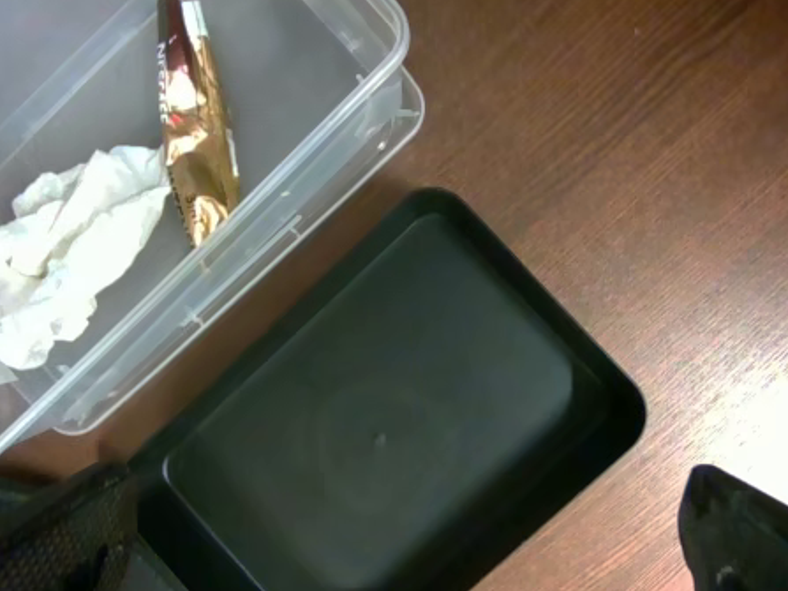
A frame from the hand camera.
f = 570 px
Reading the photo right to left like a line of Arabic text, do you come to the gold-brown wrapper before or after the photo's centre?
=> After.
In a left-to-right scan of the image, is the gold-brown wrapper met before or after the midpoint?
=> Before.
